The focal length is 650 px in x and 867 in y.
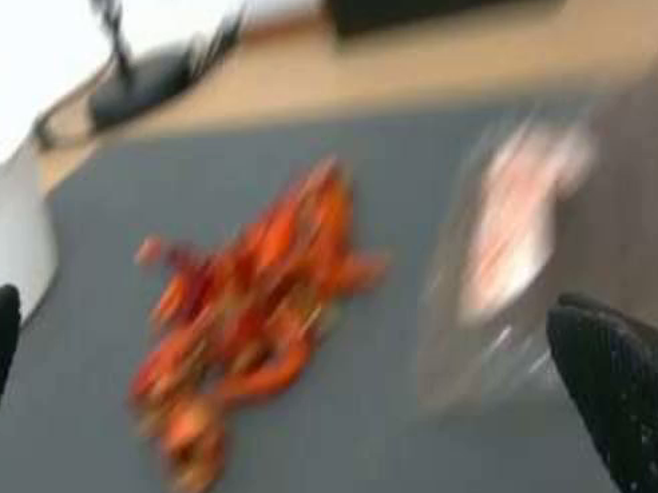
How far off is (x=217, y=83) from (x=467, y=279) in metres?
0.476

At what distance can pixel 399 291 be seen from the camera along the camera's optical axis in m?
0.356

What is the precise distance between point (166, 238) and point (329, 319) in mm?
194

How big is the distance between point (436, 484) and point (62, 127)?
0.708m

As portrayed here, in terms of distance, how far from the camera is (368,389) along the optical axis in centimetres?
30.8

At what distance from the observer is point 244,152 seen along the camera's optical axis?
567 mm

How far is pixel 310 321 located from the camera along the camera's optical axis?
338 mm

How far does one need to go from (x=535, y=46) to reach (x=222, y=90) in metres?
0.334

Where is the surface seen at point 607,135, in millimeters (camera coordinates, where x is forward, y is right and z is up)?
(412, 161, 48)

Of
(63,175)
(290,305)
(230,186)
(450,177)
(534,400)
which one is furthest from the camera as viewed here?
(63,175)

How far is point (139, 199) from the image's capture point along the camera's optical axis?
56.4 cm

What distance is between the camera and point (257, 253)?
0.393 meters

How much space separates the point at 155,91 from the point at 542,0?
41.1cm

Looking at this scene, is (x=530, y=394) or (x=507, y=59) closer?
(x=530, y=394)

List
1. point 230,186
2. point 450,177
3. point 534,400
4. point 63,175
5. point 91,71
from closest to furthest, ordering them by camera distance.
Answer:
point 534,400 < point 450,177 < point 230,186 < point 63,175 < point 91,71

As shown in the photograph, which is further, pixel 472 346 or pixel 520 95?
pixel 520 95

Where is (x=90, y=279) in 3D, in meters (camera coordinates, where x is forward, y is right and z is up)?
(0.478, -0.184, -0.019)

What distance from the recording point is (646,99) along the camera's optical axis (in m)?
0.432

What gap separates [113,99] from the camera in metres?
0.748

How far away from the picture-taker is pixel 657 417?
10.0cm

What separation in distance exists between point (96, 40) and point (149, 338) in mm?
742

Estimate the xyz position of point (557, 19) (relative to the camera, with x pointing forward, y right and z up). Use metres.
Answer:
(0.575, 0.184, 0.140)
